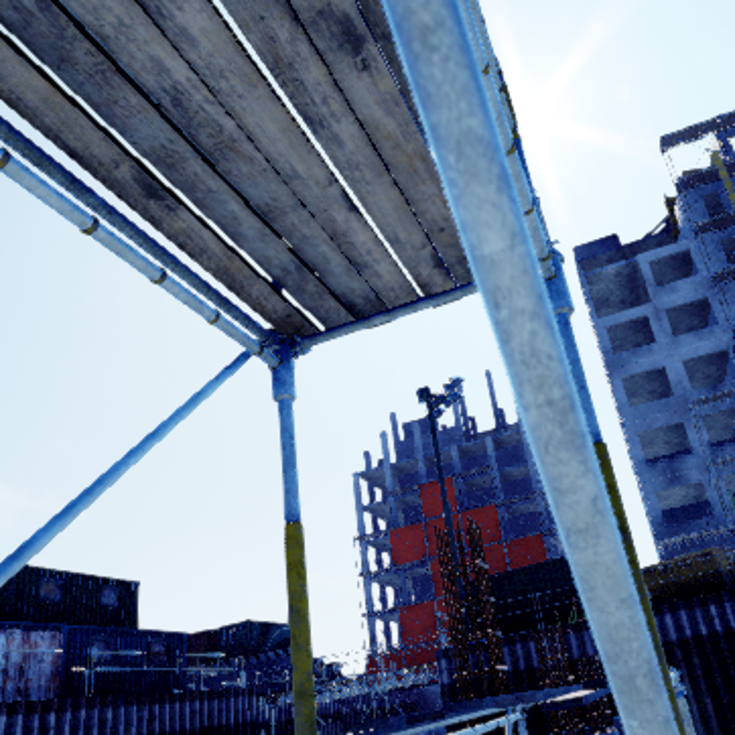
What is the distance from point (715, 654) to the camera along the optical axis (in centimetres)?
1990

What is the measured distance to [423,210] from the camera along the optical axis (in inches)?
112

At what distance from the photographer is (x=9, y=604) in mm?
24352

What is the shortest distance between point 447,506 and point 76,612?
15.1 metres

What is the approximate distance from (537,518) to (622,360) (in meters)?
30.7

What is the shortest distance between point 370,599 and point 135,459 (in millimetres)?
69448

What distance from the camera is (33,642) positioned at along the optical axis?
71.4 ft

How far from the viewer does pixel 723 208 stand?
46.2 meters

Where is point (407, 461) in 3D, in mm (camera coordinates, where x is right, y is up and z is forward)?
(4793, -10780, 72703)

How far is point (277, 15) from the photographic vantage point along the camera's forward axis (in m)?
2.09

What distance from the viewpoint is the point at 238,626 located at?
4312 centimetres

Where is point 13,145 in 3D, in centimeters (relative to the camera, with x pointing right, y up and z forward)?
(-113, 71, 238)

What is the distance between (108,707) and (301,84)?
73.8 ft

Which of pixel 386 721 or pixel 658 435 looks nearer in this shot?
pixel 386 721

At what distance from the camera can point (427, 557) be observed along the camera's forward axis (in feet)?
233

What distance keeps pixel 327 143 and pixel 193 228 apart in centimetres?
70

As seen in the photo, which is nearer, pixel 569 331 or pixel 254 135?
pixel 254 135

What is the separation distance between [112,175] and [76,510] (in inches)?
48.0

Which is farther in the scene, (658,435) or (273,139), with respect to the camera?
(658,435)

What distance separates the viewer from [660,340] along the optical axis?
1615 inches

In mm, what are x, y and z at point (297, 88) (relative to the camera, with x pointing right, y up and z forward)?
(-213, 923, 2305)

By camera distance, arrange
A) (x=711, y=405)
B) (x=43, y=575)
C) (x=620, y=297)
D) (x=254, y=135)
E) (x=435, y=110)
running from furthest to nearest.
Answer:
1. (x=620, y=297)
2. (x=711, y=405)
3. (x=43, y=575)
4. (x=254, y=135)
5. (x=435, y=110)

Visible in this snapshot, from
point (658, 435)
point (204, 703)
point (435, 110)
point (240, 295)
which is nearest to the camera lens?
point (435, 110)
